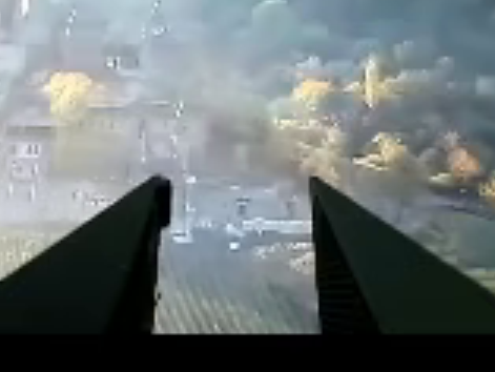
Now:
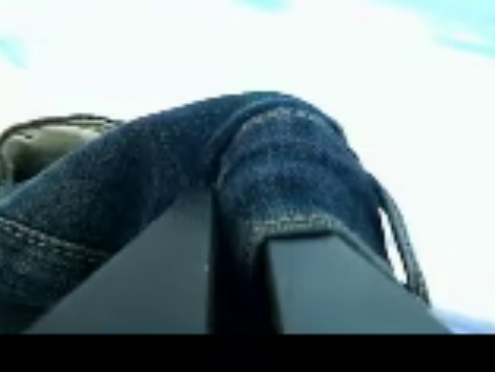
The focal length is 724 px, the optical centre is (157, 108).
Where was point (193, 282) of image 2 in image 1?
on the gripper
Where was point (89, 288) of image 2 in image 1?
on the gripper
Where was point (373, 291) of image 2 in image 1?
on the gripper
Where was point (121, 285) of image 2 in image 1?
on the gripper
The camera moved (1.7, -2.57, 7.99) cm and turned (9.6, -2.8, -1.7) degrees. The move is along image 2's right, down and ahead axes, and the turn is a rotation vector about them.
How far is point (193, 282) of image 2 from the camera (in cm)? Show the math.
Same point in image 1: it moves with the camera, so can't triangulate
Depth: about 11.4 cm
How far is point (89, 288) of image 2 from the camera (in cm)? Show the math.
Same point in image 1: it moves with the camera, so can't triangulate
Depth: about 11.1 cm
